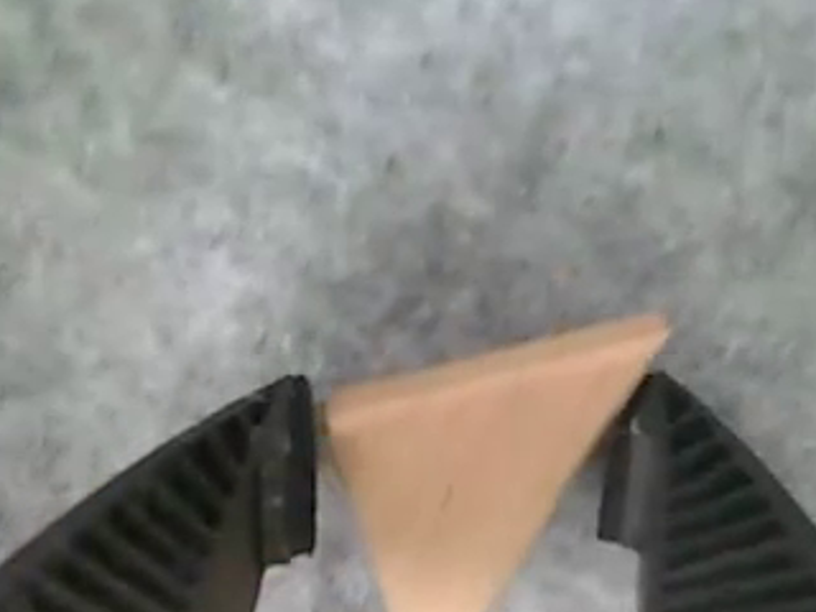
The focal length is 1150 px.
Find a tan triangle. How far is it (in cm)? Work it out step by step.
Pixel: (462, 475)
Opposite edges: (346, 385), (547, 516)
Span in the image = √((547 − 346)² + (516 − 385)²) = 240 px
Actual span ≈ 2.4 cm
Depth = focal length × actual span / span in the image = 1150 × 2.4 / 240 = 11.5 cm
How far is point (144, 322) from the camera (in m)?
0.124
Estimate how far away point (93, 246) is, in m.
0.122
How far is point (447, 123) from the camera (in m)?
0.119
